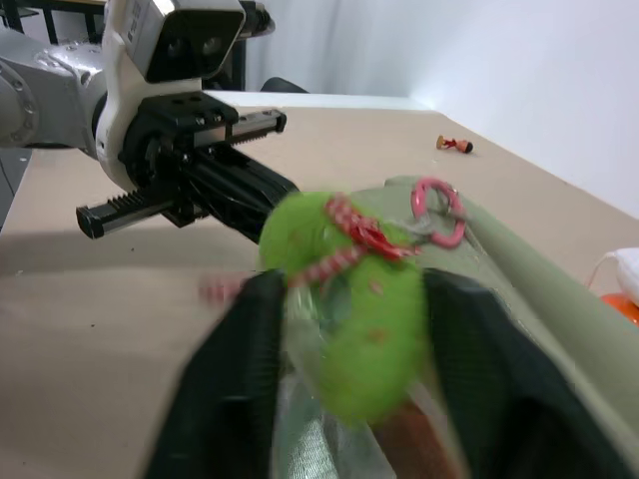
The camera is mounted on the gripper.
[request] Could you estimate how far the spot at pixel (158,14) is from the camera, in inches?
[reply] 5.9
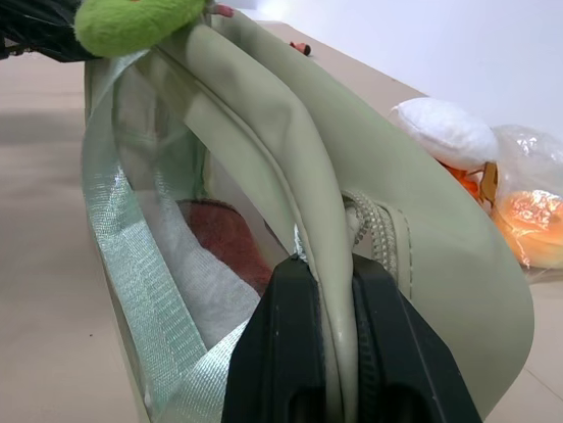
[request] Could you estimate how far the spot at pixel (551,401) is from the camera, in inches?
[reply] 9.3
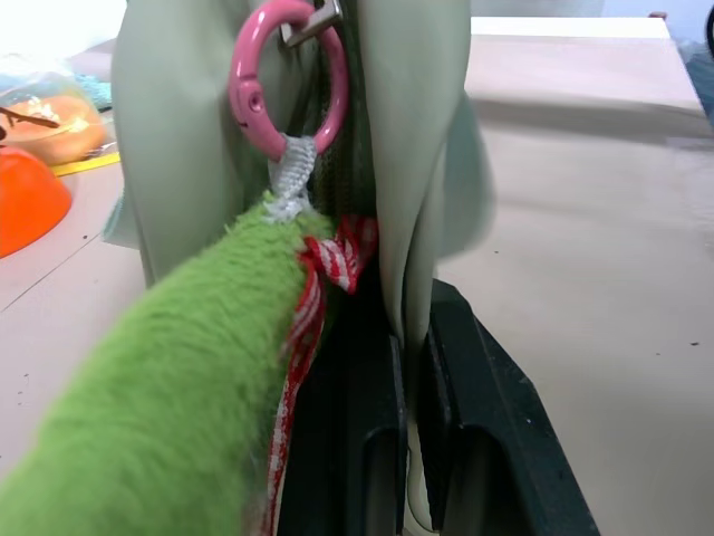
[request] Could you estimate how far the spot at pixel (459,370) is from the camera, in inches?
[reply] 2.4
